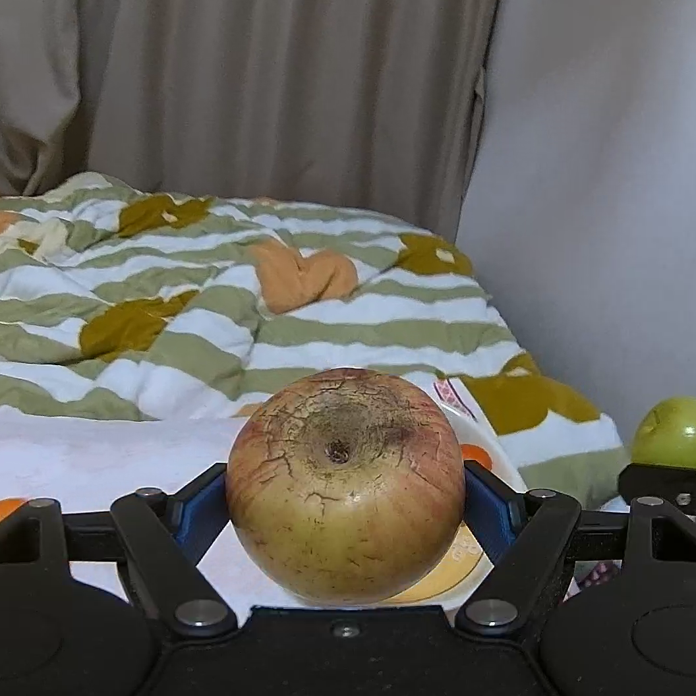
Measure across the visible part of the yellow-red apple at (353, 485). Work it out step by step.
True size ≈ 6.4 cm
Endpoints: (226, 490), (464, 482)
Size in pixels = √((464 − 226)² + (490 − 482)²) = 238 px
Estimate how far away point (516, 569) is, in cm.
7.4
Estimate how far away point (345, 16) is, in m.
1.081
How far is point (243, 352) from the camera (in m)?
0.743
